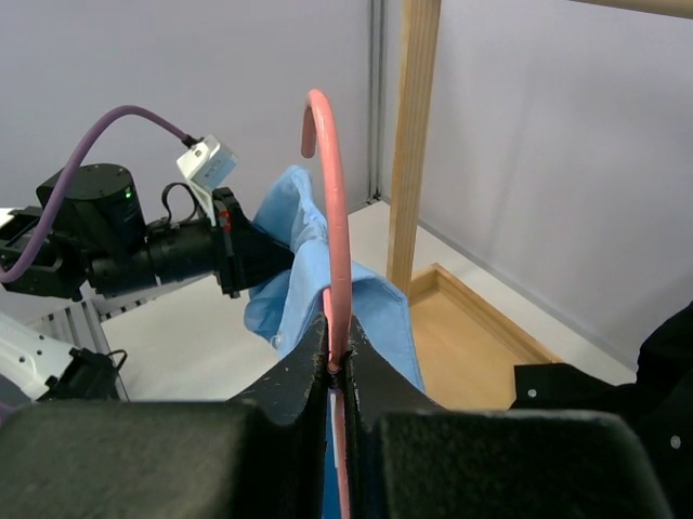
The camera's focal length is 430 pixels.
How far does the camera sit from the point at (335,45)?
around 87.0 centimeters
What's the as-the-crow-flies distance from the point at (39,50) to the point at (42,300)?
around 45.0 centimeters
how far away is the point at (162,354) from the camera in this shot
around 75.2 centimeters
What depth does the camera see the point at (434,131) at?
around 90.8 centimeters
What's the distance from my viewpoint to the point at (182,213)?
around 87.5 centimeters
